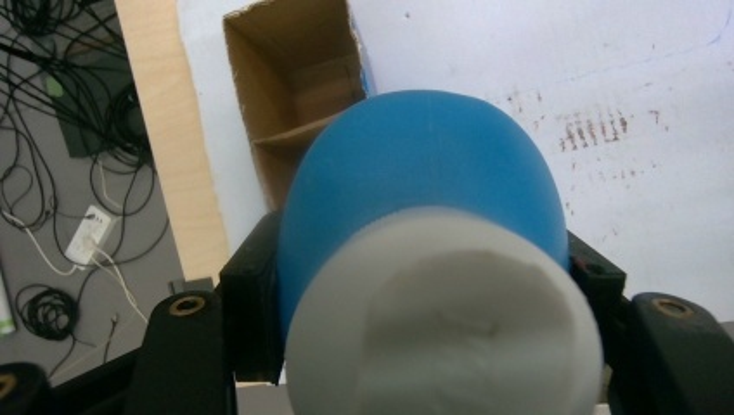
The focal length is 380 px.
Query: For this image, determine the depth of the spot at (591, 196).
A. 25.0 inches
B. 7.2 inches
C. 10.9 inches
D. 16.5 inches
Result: D.
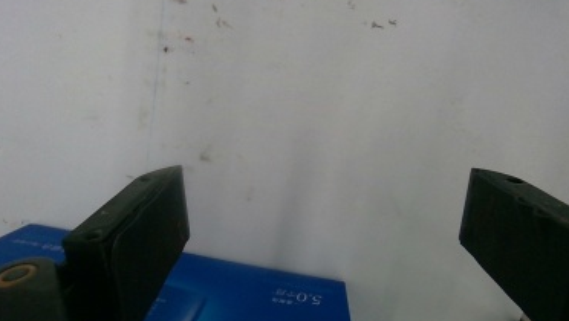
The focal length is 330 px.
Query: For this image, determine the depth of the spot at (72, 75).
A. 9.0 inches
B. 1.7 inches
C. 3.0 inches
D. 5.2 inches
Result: A.
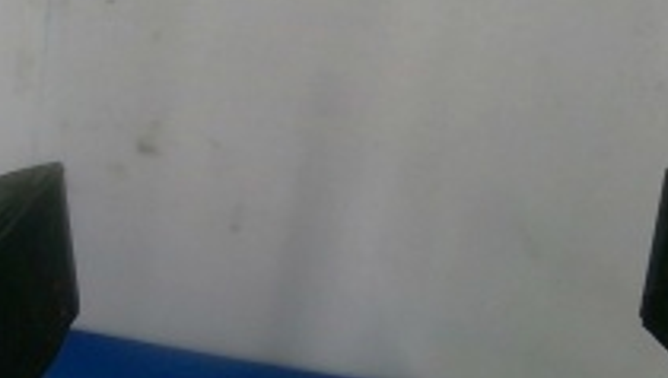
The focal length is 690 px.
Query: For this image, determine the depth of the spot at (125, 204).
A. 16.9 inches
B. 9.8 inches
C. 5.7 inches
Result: B.
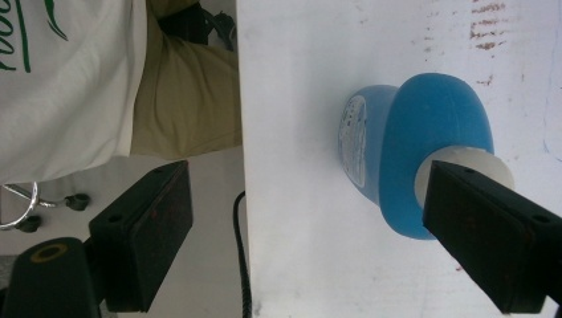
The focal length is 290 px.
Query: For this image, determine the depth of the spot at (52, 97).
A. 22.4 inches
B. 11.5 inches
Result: B.
